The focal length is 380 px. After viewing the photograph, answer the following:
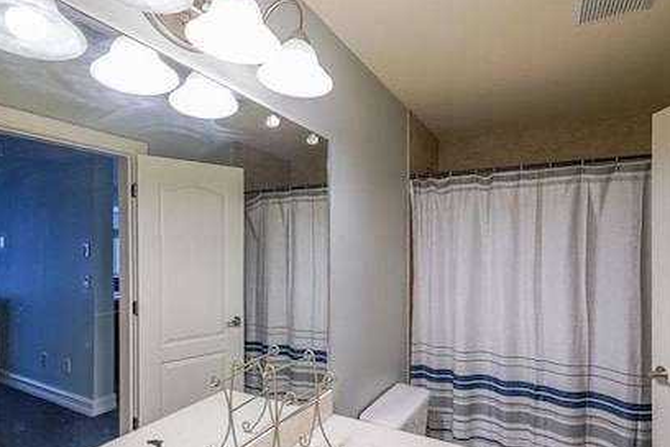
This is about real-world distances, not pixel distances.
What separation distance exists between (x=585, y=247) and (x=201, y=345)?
72.7 inches

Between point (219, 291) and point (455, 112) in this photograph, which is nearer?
point (219, 291)

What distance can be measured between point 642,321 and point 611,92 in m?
1.24

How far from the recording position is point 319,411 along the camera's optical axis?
1.26m

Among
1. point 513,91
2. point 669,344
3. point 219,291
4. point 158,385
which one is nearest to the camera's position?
point 158,385

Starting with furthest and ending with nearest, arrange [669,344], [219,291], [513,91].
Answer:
[513,91]
[669,344]
[219,291]

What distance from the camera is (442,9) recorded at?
147cm

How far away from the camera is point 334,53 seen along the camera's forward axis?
1.61 meters

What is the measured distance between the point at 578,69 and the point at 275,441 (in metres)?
2.10

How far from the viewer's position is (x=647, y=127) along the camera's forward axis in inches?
96.1

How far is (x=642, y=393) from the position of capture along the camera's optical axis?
170 centimetres

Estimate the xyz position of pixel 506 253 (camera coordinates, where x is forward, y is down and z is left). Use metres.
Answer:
(2.07, 0.18, -0.94)

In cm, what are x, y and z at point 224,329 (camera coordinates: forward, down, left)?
(107, 31, 32)

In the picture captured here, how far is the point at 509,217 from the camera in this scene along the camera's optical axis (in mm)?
2088

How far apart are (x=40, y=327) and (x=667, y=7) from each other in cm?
211

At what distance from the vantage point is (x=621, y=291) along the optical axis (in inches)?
70.7

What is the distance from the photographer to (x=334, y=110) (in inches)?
62.5

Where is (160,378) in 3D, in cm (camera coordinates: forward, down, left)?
(88, 38, 42)

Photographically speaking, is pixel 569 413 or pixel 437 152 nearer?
pixel 569 413

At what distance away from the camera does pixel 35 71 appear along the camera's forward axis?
677mm

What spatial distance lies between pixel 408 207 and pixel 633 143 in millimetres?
1523

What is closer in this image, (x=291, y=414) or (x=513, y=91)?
(x=291, y=414)

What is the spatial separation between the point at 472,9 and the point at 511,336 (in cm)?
156
